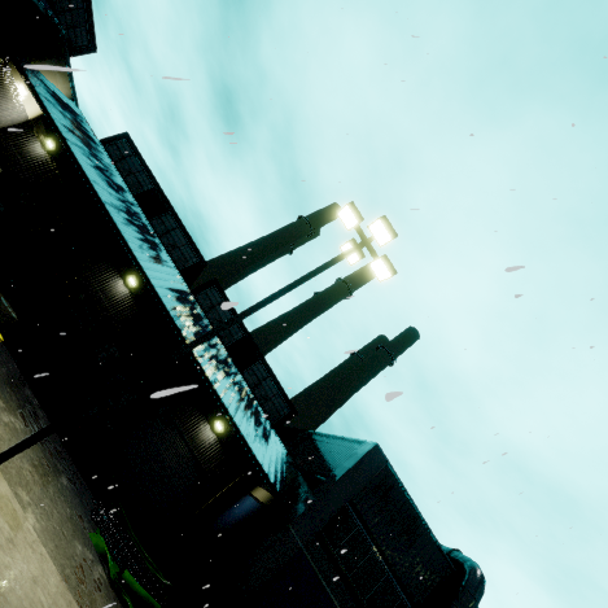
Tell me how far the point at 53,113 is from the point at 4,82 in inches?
167

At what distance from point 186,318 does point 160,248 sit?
5.75 metres

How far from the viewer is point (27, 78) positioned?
59.5 ft

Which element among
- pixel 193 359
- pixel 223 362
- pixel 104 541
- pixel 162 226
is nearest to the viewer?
pixel 104 541

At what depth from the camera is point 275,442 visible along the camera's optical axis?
23.8 m

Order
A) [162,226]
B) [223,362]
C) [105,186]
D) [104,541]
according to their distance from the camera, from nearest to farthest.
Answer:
[104,541]
[105,186]
[223,362]
[162,226]

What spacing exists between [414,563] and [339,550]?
12.0 feet

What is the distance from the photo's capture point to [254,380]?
28.6m

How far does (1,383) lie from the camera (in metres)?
12.8

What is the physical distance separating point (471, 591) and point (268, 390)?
15417 millimetres

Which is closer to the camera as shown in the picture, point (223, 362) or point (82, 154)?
point (82, 154)

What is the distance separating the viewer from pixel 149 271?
19.2m

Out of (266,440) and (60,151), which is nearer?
(266,440)

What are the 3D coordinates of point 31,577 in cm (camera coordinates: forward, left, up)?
(743, 451, -447)

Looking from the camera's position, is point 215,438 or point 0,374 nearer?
point 0,374

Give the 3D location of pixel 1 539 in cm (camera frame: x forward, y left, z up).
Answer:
(714, 483, -372)

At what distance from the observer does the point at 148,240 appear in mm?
22394

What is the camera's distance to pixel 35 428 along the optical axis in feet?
44.8

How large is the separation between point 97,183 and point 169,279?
566cm

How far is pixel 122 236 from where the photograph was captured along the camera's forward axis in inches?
720

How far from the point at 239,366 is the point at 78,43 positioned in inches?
873

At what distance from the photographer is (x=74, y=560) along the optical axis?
34.2ft

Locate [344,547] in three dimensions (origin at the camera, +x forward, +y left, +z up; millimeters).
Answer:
(18115, -1657, -10011)
